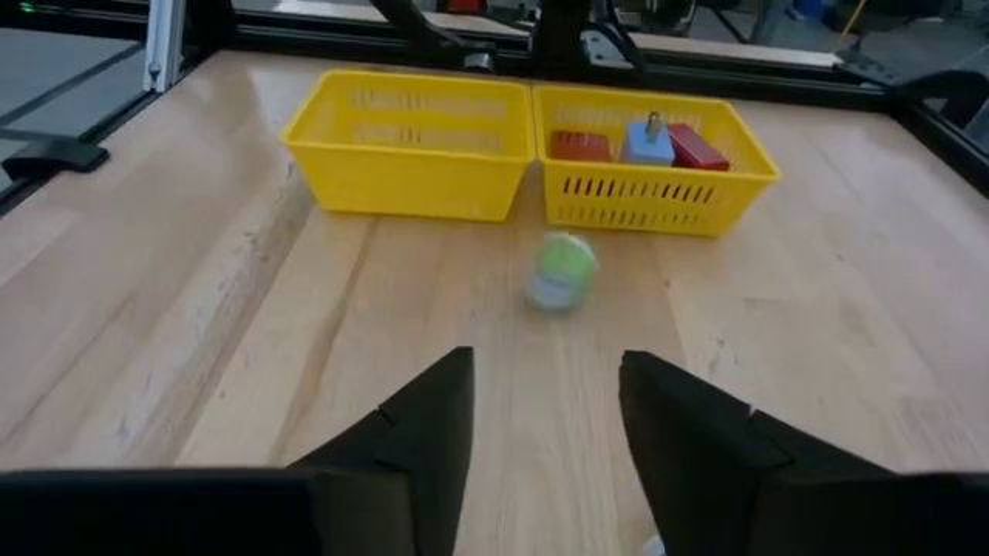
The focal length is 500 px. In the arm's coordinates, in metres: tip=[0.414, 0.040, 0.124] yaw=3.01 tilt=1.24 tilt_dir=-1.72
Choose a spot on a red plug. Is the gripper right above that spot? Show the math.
Red plug: pixel (699, 155)
Where the gripper would land: below the image
Gap right in the image ≈ 0.127 m
Gap up in the image ≈ 0.238 m
Image right, in the arm's axes = (cos(yaw), sin(yaw)) = (cos(3.01), sin(3.01)) = (-0.991, 0.131)
Image up, in the arm's axes = (-sin(yaw), cos(yaw)) = (-0.131, -0.991)
Move = gap right × image right + gap up × image up = 0.127 × (-0.991, 0.131) + 0.238 × (-0.131, -0.991) = (-0.157, -0.219) m
Goal = tip + move = (0.414, 0.040) + (-0.157, -0.219) = (0.257, -0.179) m
Distance to move = √((-0.157)² + (-0.219)²) = 0.269 m
Lined up (within 0.02 m)? 0.269 ≥ 0.02, so no
